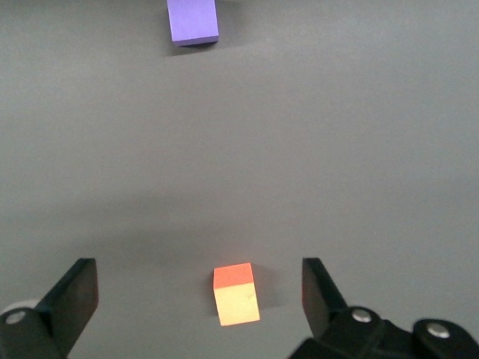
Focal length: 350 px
1. Tell me if the cube seen at (234, 288) would slide into a 30 millimetres opening without touching the sides. (yes/no)
no
2. The purple block is how far from the camera, in millimeters?
455 millimetres
